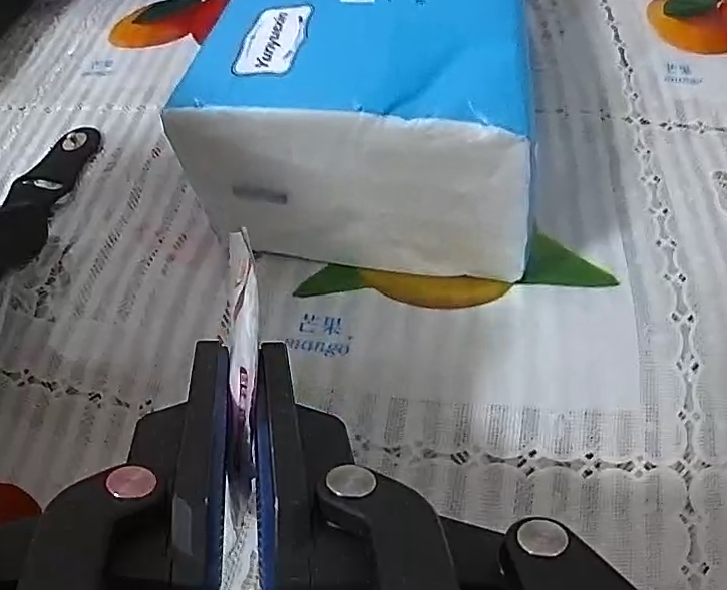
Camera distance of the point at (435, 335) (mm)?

160 millimeters

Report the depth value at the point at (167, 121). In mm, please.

140 millimeters

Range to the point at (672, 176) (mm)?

182 millimeters

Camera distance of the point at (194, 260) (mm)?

178 millimeters

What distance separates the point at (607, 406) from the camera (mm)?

144 millimeters

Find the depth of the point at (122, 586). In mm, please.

63 millimeters

